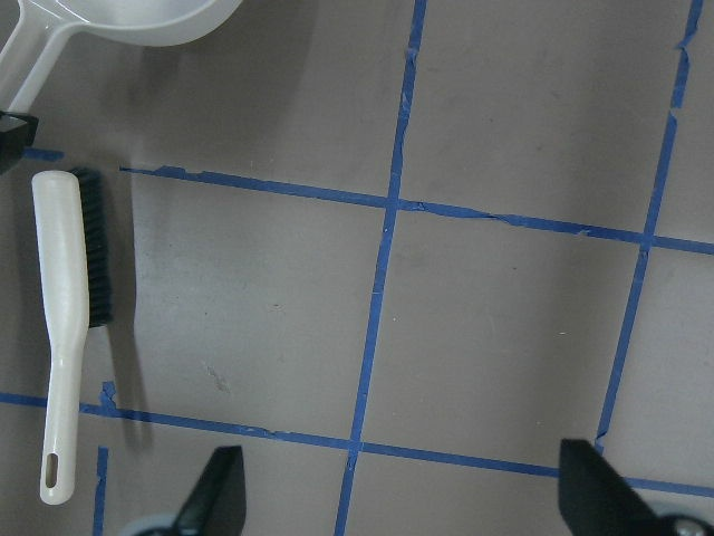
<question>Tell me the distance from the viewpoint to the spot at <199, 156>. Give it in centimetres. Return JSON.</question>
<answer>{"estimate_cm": 46.7}</answer>
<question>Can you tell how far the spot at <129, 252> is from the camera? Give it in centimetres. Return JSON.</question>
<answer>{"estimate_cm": 48.1}</answer>
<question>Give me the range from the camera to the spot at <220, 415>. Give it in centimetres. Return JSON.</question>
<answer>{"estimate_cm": 50.5}</answer>
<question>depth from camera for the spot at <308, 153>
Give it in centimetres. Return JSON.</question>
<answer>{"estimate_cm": 46.5}</answer>
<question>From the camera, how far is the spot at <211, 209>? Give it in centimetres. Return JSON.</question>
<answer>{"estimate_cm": 47.4}</answer>
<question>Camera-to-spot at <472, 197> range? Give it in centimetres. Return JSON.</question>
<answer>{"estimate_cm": 46.9}</answer>
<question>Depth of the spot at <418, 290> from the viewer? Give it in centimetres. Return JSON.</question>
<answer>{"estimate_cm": 48.4}</answer>
